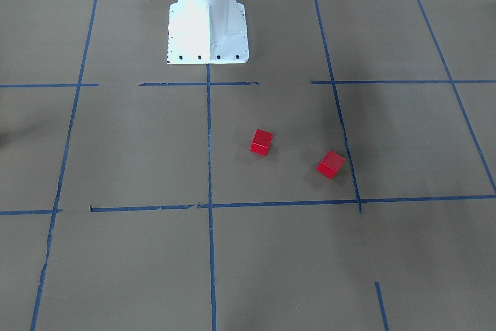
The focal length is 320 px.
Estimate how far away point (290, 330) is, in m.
0.725
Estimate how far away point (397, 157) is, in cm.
92.2
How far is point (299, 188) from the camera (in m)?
0.868
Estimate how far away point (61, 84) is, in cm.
97.1
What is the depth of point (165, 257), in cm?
77.9
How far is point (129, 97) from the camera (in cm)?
96.5
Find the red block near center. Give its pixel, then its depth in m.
(261, 142), 0.862 m
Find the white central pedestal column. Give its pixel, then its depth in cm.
(200, 31), 100.2 cm
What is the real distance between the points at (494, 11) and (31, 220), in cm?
170.8
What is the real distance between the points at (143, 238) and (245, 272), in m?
0.266
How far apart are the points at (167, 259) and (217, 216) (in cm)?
16.3
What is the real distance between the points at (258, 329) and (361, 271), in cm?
28.8
